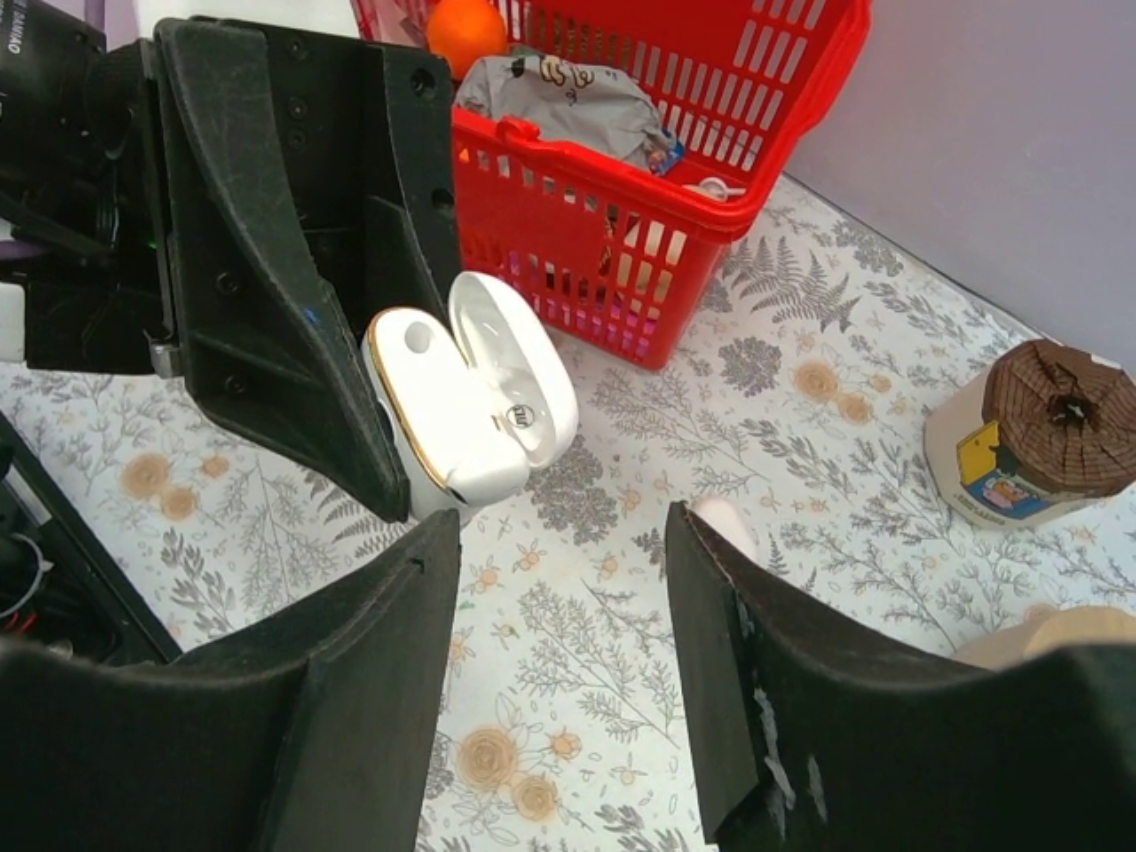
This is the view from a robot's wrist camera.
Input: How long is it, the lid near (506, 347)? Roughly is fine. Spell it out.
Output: Fifty-one millimetres.
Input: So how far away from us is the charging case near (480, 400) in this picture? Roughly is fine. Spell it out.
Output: One hundred seventy-two millimetres.
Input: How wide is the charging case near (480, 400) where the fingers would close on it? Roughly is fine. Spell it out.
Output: Forty-three millimetres.
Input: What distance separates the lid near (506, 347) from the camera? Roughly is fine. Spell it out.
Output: One hundred seventy millimetres.
